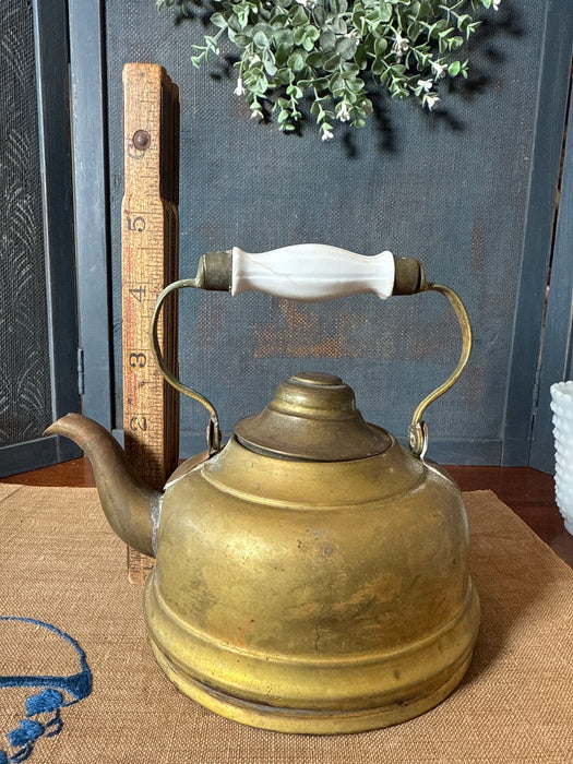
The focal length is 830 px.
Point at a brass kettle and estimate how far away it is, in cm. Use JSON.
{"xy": [302, 536], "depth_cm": 25.8}
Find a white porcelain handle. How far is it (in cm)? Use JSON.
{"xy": [312, 273], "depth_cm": 27.5}
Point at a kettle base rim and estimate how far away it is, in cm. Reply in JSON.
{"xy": [310, 716], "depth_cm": 26.6}
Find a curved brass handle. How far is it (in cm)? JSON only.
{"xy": [286, 275], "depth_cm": 27.5}
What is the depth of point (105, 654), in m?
0.31
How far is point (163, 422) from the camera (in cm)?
34.5
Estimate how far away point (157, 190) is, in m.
0.32
